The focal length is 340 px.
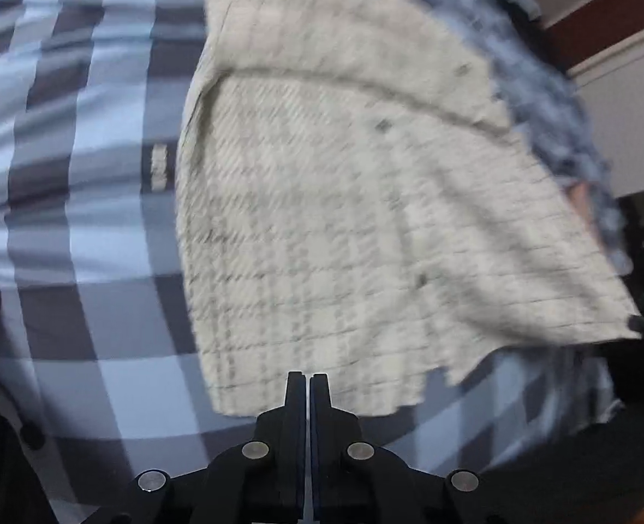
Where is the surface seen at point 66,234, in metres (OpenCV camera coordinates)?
(-0.223, -0.030, 0.234)

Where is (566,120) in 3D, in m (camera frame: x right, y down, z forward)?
(0.693, -0.418, 0.710)

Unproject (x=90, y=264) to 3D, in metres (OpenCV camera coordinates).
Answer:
(-0.197, -0.002, 0.240)

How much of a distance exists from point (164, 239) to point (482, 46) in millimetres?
766

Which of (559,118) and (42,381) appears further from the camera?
(559,118)

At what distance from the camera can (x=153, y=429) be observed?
0.234 m

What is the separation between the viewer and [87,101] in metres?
0.254

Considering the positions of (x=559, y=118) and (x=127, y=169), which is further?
(x=559, y=118)

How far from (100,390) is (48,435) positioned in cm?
7.7

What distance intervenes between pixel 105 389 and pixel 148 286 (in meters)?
0.098

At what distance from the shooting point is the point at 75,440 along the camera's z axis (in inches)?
8.04

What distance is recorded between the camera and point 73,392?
8.41 inches

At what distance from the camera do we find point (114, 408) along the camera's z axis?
0.225 meters

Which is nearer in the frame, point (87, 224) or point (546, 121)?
point (87, 224)

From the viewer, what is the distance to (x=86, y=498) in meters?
0.192

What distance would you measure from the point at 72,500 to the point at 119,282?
0.217 m

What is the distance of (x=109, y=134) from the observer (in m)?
0.260

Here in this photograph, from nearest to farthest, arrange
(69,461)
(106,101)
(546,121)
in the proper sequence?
(69,461), (106,101), (546,121)

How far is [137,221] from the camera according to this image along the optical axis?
0.261 meters

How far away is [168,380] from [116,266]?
107mm

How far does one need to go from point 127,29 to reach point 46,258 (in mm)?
287

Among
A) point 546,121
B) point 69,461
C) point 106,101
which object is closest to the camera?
point 69,461

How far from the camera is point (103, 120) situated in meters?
0.260
